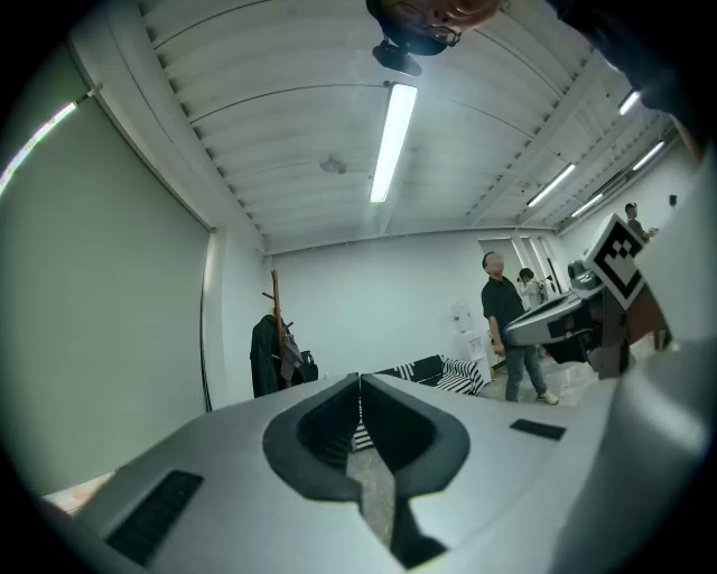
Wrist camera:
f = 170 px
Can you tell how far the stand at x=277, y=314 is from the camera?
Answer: about 1.033 metres
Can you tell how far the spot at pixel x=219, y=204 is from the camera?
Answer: about 1.454 metres
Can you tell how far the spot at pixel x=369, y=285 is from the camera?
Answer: about 2.736 metres
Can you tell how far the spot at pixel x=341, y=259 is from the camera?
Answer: about 2.845 metres
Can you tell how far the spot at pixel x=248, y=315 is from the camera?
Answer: about 1.883 metres
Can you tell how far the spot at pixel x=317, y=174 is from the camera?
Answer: about 1.734 metres
